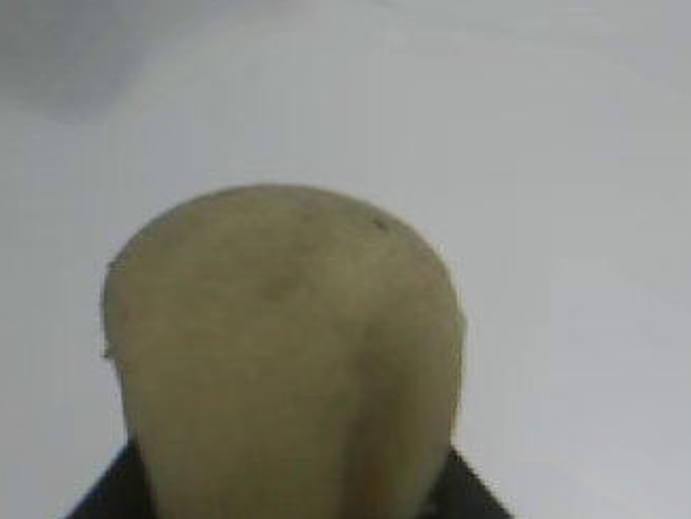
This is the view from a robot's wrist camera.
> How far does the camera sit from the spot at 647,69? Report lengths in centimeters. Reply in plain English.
The spot at 647,69 has a depth from the camera of 31.7 cm.
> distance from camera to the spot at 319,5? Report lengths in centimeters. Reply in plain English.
The range from the camera to the spot at 319,5 is 31.4 cm.
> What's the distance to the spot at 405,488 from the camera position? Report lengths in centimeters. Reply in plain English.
The distance between the lens and the spot at 405,488 is 10.0 cm.
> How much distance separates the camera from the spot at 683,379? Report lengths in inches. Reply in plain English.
The spot at 683,379 has a depth from the camera of 12.7 in.
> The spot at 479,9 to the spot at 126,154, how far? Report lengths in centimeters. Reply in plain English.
From the spot at 479,9 to the spot at 126,154 it is 11.1 cm.
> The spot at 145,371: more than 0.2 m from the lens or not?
no
